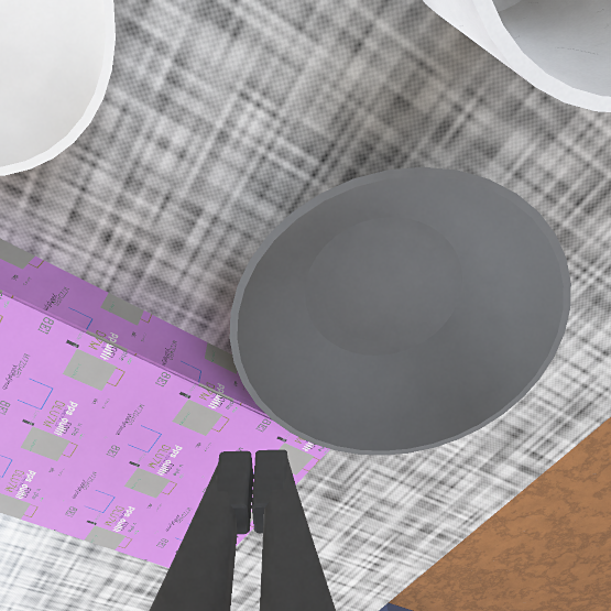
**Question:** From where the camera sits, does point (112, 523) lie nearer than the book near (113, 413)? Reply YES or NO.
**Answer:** NO.

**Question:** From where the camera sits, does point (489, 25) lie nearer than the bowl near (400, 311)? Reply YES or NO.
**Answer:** YES.

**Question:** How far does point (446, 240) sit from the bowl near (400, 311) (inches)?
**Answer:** About 1.6 inches.

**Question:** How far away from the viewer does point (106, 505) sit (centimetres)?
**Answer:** About 26.4 centimetres.

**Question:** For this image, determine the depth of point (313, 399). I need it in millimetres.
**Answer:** About 244 millimetres.

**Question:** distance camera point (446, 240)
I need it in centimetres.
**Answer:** About 22.7 centimetres.

